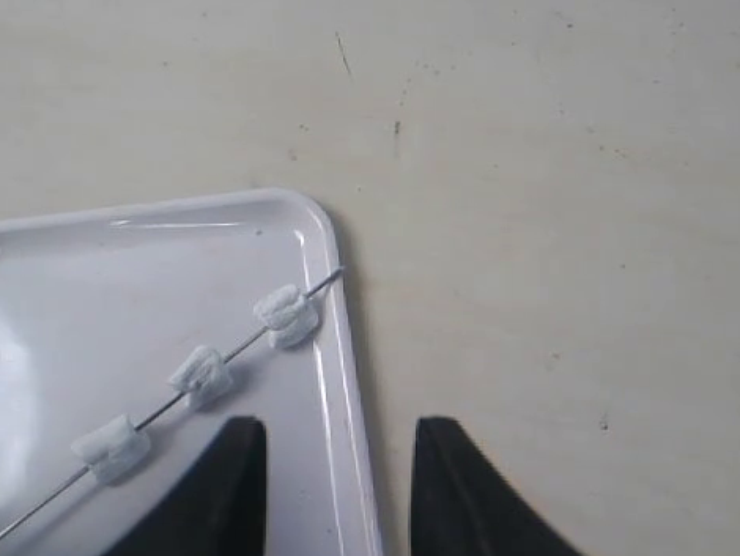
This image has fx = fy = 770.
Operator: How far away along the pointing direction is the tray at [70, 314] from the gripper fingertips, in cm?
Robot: ~25.3 centimeters
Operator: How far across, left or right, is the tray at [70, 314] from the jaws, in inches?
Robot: 5.2 inches to the left
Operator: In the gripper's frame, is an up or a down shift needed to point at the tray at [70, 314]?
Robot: down
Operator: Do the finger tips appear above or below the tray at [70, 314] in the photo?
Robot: below
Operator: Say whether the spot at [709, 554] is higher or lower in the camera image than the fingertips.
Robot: lower
